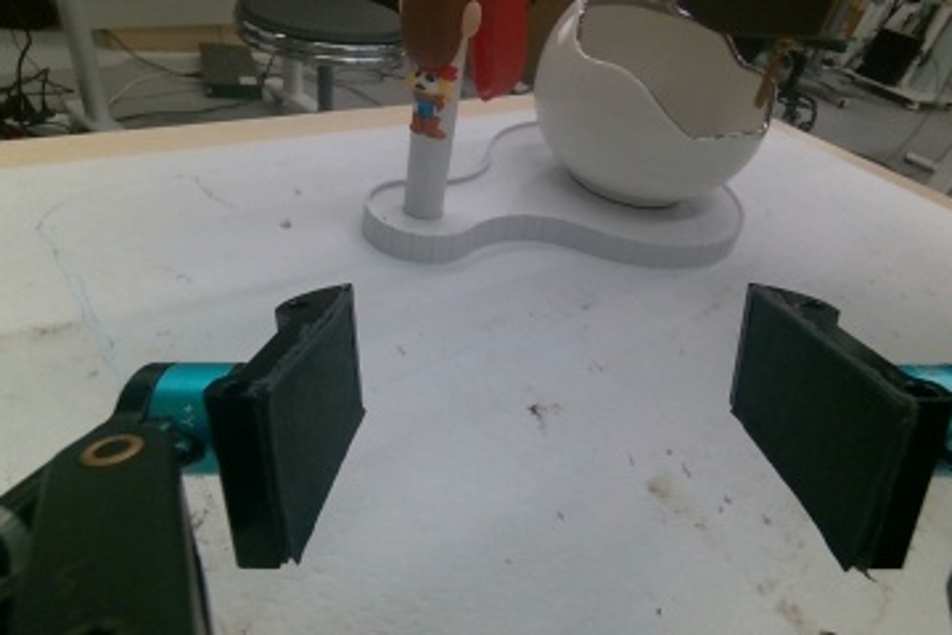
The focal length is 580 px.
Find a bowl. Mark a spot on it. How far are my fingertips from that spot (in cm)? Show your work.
Where the fingertips would meet: pixel (546, 355), depth ≈ 11.4 cm
Bowl: pixel (651, 120), depth ≈ 28.2 cm
Forward = object depth - fingertip depth = 28.2 - 11.4 = 16.8 cm
Right of the fingertips ≈ 6.6 cm
Down from the fingertips ≈ -10.5 cm
Total distance = √(forward² + right² + down²) = √(16.8² + 6.6² + (-10.5)²) = 20.9 cm
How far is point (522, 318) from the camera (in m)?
0.258
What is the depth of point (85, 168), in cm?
28.4
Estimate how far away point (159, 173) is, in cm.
29.4
